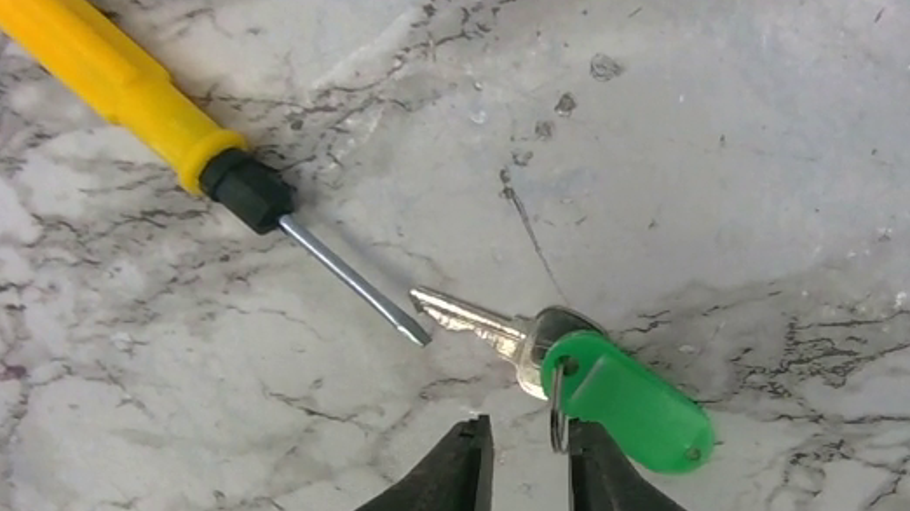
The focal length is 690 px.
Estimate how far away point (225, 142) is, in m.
0.164
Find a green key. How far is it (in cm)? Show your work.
Location: (607, 388)
Endpoints: (549, 349), (702, 461)
Apparent span = sqrt((702 - 549)^2 + (461 - 349)^2) = 190 px
Physical span: about 4.8 cm
Depth = focal length * physical span / apparent span = 690 * 4.8 / 190 = 17.4 cm
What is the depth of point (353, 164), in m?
0.171
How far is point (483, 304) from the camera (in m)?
0.177
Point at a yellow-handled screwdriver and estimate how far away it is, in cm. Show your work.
Location: (75, 42)
Endpoints: (178, 176), (220, 127)
Apparent span = sqrt((220 - 178)^2 + (176 - 127)^2) = 65 px
Physical span: about 1.6 cm
Depth = focal length * physical span / apparent span = 690 * 1.6 / 65 = 17.0 cm
